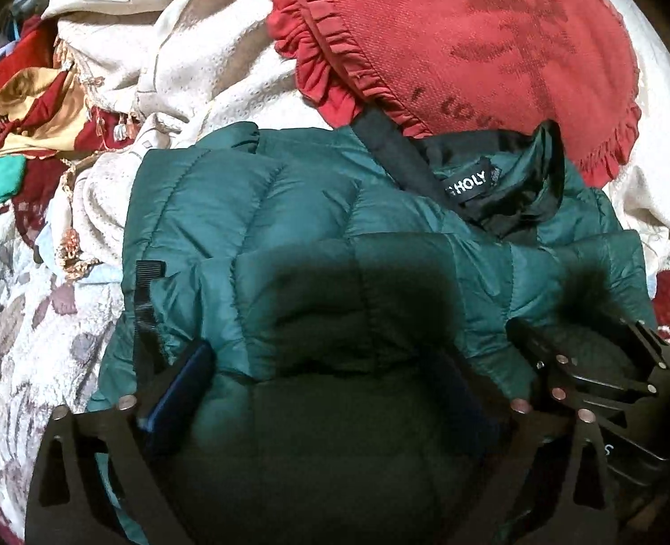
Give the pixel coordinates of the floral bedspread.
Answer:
(9, 303)

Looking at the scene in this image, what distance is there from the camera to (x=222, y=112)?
0.199 meters

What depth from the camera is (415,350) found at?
98 mm

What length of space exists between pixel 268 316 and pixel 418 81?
7.25 inches

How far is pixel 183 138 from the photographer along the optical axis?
0.648 ft

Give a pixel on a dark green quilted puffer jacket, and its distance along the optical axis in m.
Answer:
[308, 231], 0.119 m

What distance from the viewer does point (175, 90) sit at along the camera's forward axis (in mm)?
189

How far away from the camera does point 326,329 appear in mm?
93

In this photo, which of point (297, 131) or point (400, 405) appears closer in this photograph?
point (400, 405)

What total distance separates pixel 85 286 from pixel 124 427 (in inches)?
6.78

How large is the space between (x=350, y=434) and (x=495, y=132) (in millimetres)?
216

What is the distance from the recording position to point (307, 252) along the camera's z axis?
97 mm

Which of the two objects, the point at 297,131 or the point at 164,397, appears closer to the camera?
the point at 164,397

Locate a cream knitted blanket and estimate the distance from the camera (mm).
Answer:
[183, 71], 175 mm

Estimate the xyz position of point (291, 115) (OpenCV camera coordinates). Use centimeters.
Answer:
(-3.7, -13.8, 21.2)

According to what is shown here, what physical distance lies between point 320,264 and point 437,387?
6.0cm

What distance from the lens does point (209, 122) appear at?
200 mm

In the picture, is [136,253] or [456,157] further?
[456,157]

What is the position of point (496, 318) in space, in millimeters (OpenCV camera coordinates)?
(75, 21, 112)

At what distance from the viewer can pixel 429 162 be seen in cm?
17.6

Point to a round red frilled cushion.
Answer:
(482, 48)
